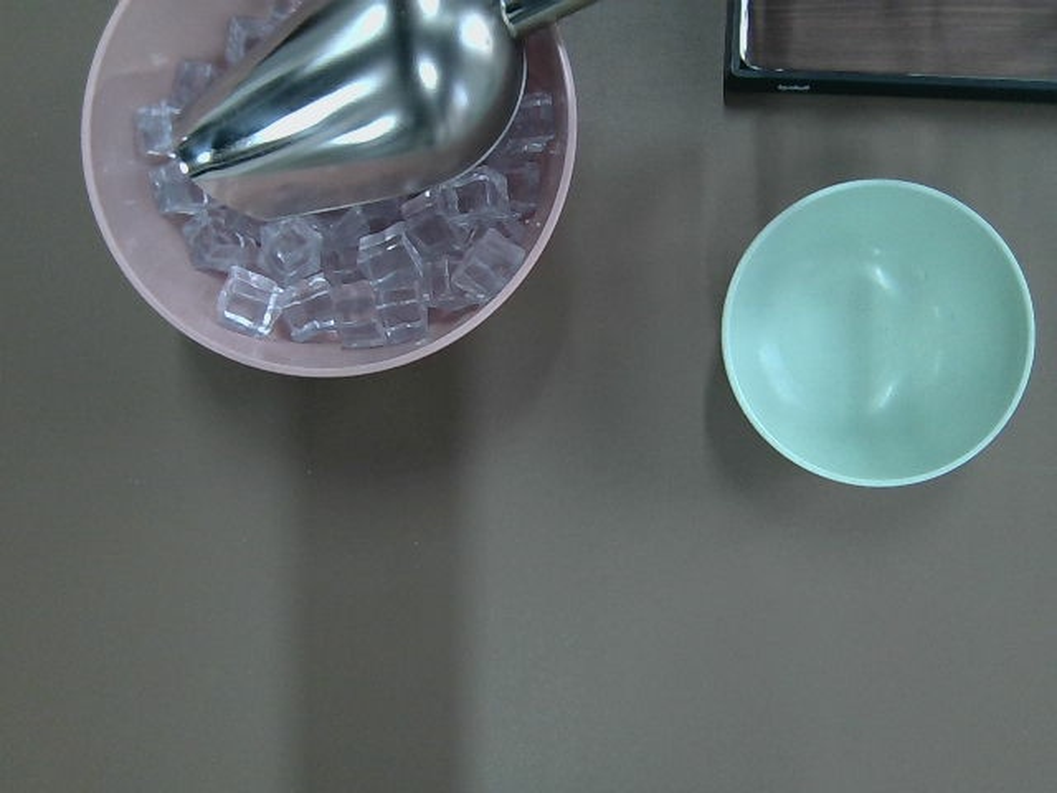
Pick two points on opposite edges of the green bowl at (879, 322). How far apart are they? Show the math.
Actual size ~ 13.6 cm
Edge pixels: (877, 180), (877, 484)
Size in pixels = 484 - 180 = 304 px
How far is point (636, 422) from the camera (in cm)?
39.6
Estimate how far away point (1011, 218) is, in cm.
39.2
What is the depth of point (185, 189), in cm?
34.3
